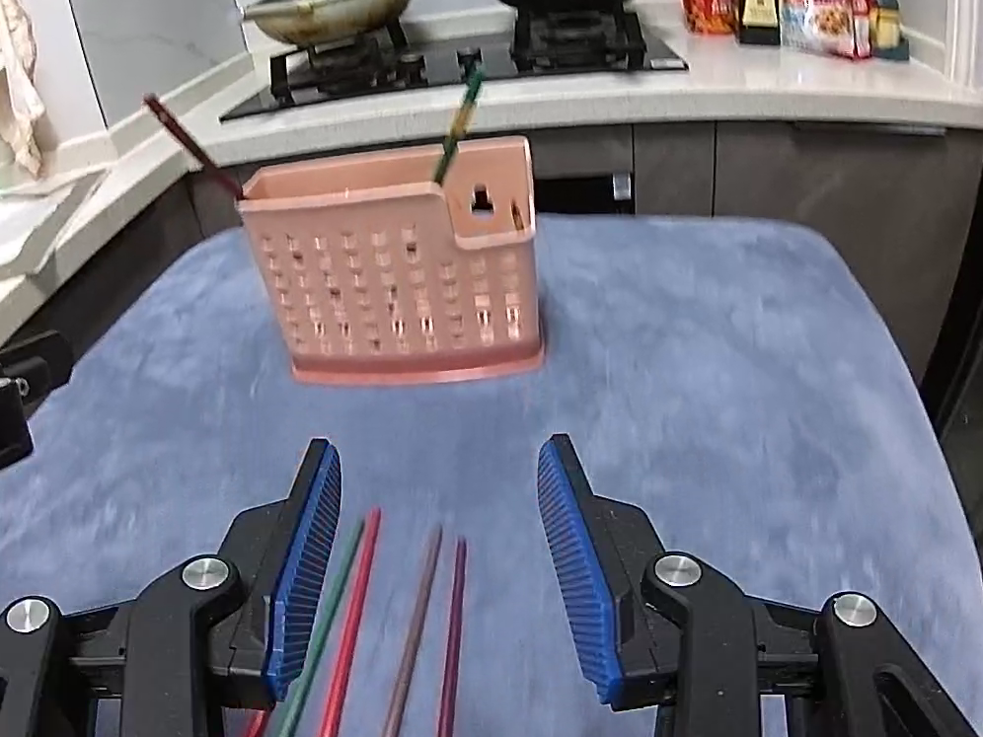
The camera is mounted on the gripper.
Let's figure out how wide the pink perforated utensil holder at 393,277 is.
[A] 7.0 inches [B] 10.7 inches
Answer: A
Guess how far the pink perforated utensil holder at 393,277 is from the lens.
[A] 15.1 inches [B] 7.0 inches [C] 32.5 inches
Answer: A
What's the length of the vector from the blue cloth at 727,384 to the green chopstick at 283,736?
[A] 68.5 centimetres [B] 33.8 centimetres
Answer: B
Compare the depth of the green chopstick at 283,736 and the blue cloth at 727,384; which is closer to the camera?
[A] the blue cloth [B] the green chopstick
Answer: B
